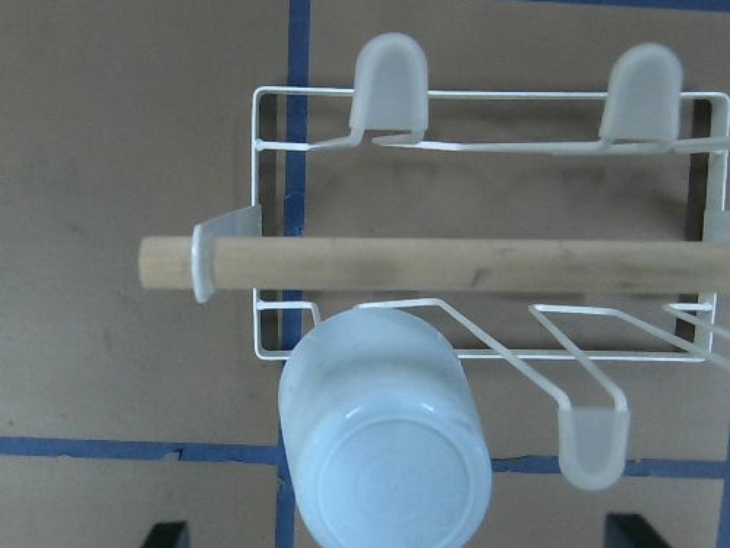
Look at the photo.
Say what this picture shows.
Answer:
A pale, light blue cup hangs upside down on a white wire rack that also holds a wooden rod.
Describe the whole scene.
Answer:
A white wire rack with rounded plastic tips sits over a brownish-grey surface marked with strips of blue tape. A pale cup is upside down on one of its lower prongs, and a light wooden rod runs across the middle. Two dark shapes, probably gripper fingertips, poke in at the bottom edge.
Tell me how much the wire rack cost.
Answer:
I can't tell what the rack cost from a photo.
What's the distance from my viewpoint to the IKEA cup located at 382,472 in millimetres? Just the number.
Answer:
190
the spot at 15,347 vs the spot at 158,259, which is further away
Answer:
spot at 15,347
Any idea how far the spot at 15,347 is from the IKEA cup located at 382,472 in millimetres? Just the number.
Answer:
236
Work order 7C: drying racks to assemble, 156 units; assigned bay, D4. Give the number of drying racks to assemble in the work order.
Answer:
The work order lists 156 units to assemble.
